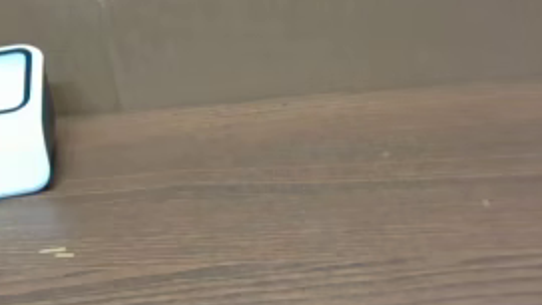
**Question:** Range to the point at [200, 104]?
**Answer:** 0.635m

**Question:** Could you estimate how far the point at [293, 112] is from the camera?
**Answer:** 0.598m

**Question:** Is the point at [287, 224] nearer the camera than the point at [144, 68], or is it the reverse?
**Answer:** the point at [287, 224]

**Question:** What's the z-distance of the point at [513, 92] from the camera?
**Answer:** 0.599m

